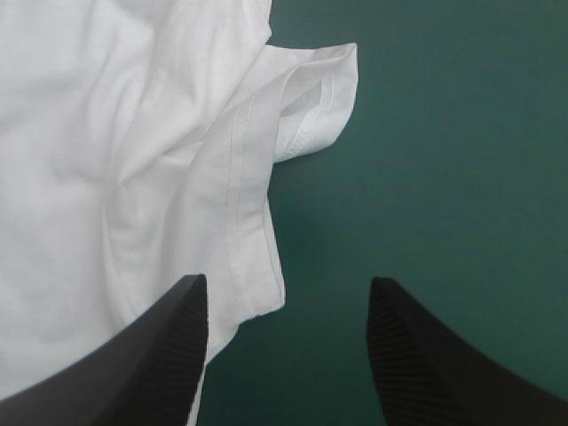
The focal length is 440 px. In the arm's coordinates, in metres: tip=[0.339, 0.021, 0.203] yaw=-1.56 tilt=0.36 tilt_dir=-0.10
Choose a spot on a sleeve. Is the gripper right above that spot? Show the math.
Sleeve: at (310, 97)
Spot straight below the gripper: (275, 248)
Gap right in the image ≈ 0.018 m
Gap up in the image ≈ 0.085 m
Image right, in the arm's axes = (cos(yaw), sin(yaw)) = (cos(-1.56), sin(-1.56)) = (0.011, -1.000)
Image up, in the arm's axes = (-sin(yaw), cos(yaw)) = (1.000, 0.011)
Move = gap right · image right + gap up · image up = 0.018 · (0.011, -1.000) + 0.085 · (1.000, 0.011) = (0.085, -0.017) m
Goal = tip + move = (0.339, 0.021) + (0.085, -0.017) = (0.424, 0.004) m
Length of the move = √(0.085² + (-0.017)²) = 0.087 m
Lined up (within 0.02 m)? 0.087 ≥ 0.02, so no
